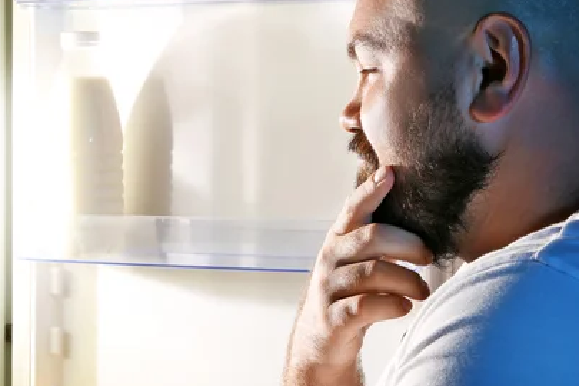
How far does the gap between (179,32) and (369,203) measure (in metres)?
0.75

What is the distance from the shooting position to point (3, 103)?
1609 millimetres

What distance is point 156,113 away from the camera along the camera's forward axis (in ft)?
5.01

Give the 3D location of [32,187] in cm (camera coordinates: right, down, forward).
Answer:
(-38, -1, 153)

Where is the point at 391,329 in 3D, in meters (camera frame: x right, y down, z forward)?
(0.14, 0.19, 1.49)

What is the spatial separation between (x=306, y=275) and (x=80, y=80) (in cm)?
43

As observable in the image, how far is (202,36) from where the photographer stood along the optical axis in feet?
4.94

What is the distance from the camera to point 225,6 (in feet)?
4.89

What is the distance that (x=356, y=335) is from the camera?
3.08 ft

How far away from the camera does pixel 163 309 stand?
155 centimetres

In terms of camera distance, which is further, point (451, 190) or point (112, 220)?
point (112, 220)

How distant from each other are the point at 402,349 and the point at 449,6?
24 centimetres

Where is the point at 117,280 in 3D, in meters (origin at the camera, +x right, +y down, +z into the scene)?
(-0.26, 0.13, 1.56)

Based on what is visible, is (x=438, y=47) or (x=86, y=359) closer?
(x=438, y=47)

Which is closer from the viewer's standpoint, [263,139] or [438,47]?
[438,47]

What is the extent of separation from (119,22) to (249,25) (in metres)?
0.19

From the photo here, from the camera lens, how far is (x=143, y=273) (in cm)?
156

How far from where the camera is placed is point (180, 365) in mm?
1555

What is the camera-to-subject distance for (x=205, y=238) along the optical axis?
1499 millimetres

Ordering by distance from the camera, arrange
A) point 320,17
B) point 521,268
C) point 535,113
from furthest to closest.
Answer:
point 320,17 → point 535,113 → point 521,268

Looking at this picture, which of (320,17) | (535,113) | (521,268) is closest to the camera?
(521,268)

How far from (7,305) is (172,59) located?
0.48 meters

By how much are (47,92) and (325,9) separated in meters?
0.42
